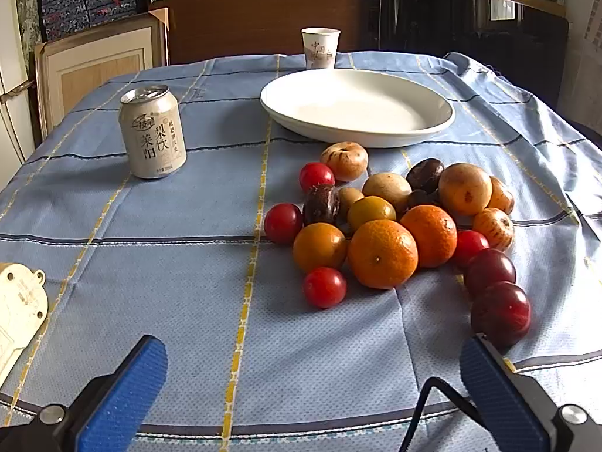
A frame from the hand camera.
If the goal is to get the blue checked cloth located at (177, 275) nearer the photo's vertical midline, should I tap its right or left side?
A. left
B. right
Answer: A
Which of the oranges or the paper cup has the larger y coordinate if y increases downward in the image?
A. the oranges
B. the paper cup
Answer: A
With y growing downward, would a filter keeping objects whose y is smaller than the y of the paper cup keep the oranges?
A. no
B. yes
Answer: A
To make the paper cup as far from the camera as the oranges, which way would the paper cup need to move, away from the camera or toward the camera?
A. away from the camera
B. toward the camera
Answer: B
